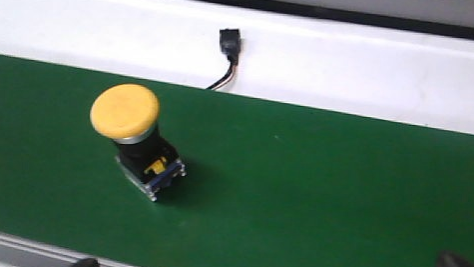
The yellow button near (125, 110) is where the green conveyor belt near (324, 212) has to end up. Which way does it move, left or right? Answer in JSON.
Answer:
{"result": "left"}
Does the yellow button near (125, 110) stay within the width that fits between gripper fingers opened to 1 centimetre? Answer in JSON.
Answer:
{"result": false}
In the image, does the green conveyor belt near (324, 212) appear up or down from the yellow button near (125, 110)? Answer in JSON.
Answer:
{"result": "down"}
